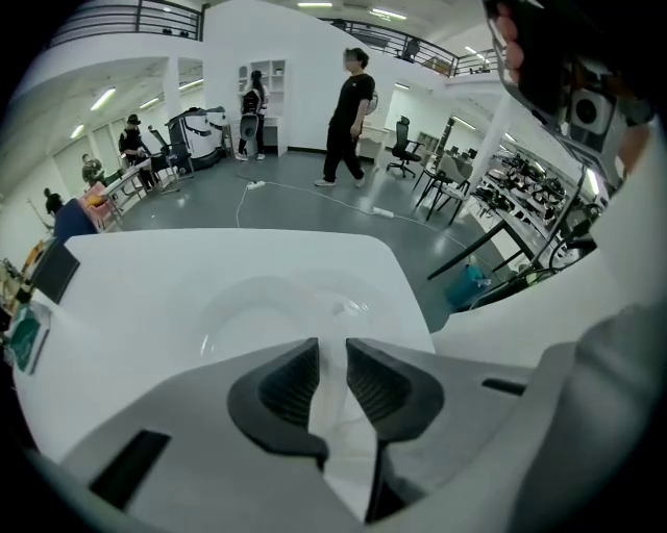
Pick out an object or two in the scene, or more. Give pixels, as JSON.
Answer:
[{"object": "clear round plastic plate", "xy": [276, 307]}, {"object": "white counter", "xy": [145, 280]}]

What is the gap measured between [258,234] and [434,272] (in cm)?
133.8

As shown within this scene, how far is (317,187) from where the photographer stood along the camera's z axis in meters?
1.92

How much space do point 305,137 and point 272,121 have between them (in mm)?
780

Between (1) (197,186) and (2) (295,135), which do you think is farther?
(2) (295,135)

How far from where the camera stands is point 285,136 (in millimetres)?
2622

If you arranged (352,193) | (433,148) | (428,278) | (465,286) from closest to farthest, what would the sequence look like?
(465,286)
(428,278)
(352,193)
(433,148)

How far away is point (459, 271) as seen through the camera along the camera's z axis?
1.32m

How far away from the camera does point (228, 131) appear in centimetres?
215.2

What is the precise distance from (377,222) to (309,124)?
2.68 m

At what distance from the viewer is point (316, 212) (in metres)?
1.58

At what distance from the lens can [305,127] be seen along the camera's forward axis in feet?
8.41

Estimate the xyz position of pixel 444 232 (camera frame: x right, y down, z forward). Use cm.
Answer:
(142.5, -38.2, 169.6)

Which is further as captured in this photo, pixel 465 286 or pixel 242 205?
pixel 242 205

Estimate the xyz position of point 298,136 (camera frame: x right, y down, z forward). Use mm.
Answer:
(-664, -2635, 2714)

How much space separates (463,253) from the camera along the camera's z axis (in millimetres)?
860

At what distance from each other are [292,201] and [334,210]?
481mm

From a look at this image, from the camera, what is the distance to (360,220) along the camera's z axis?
5.228 feet
